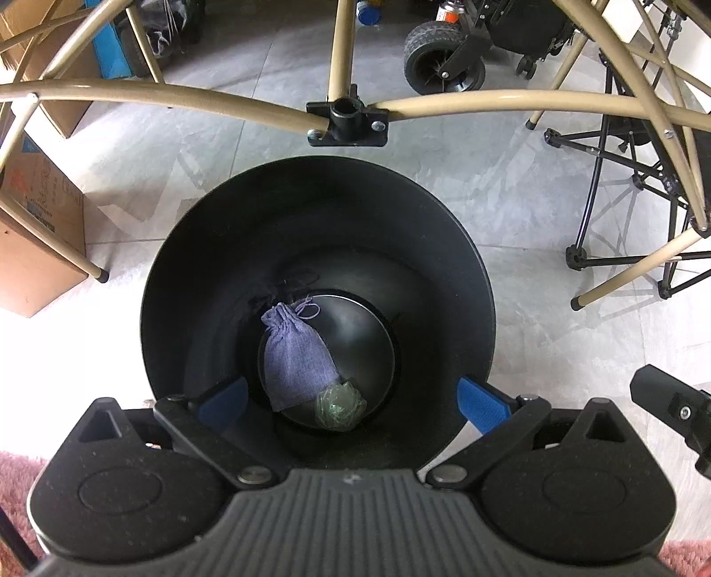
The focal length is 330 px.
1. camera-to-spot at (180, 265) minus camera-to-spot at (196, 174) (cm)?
-32.2 centimetres
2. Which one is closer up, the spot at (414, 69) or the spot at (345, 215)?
the spot at (345, 215)
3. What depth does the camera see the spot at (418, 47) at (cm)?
48.8 centimetres
